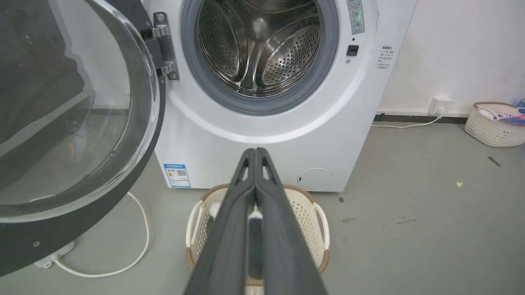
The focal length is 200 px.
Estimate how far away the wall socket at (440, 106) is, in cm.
106.7
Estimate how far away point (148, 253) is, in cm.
54.3
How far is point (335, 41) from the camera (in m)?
0.423
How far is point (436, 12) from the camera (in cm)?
80.7
